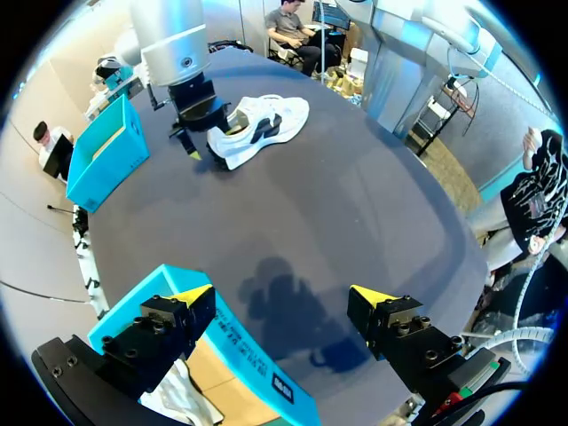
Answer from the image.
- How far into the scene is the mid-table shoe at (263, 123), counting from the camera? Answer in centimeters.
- About 37.7 centimeters
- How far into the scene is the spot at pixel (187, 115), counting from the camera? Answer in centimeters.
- About 23.3 centimeters
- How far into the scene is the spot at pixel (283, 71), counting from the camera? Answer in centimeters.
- About 59.9 centimeters
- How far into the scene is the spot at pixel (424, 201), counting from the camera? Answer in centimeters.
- About 39.9 centimeters
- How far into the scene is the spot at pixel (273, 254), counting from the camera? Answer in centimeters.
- About 36.1 centimeters
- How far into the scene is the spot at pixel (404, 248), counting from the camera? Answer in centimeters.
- About 36.0 centimeters
